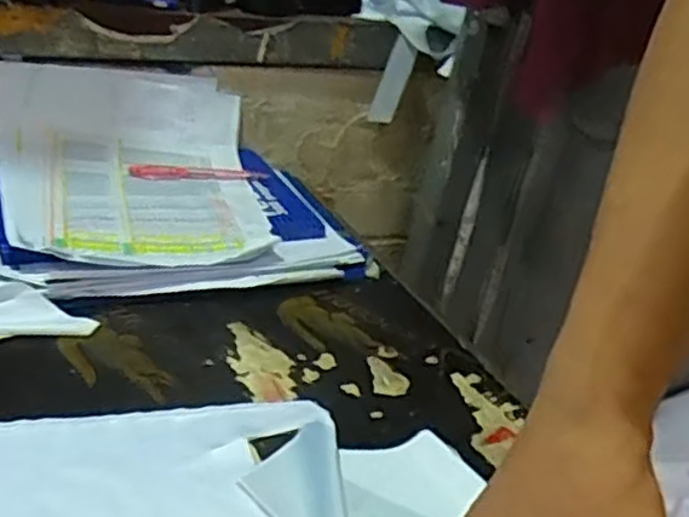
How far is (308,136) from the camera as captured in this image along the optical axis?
84.5 cm

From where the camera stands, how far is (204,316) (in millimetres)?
570

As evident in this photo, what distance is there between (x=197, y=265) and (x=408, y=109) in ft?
1.251

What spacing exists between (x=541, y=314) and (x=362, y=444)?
1.952 ft

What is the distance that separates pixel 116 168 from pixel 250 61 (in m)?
0.176

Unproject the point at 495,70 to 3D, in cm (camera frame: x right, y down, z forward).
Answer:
(14.7, -18.7, 78.7)

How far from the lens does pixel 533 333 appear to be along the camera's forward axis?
1017 millimetres

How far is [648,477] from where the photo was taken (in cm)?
30.7

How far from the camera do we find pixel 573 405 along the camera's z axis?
1.018 ft

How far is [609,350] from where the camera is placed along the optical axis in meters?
0.307

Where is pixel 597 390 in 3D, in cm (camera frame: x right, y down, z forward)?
(9.4, 5.0, 30.8)

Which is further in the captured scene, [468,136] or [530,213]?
[530,213]

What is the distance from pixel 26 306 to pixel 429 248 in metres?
0.482

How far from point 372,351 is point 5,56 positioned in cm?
41.7

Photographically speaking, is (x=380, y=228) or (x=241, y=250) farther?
(x=380, y=228)

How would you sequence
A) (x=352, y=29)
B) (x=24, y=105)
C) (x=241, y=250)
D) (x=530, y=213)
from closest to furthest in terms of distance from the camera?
(x=241, y=250), (x=24, y=105), (x=352, y=29), (x=530, y=213)

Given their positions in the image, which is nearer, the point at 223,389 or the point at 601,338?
the point at 601,338

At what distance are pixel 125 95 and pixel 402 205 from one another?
1.248ft

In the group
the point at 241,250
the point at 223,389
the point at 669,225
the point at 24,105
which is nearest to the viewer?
the point at 669,225

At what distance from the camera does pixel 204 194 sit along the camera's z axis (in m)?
0.696

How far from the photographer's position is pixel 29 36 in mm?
645

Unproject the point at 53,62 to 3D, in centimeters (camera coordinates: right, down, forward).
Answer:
(-26.7, -18.1, 66.9)

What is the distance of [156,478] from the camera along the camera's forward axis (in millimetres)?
413
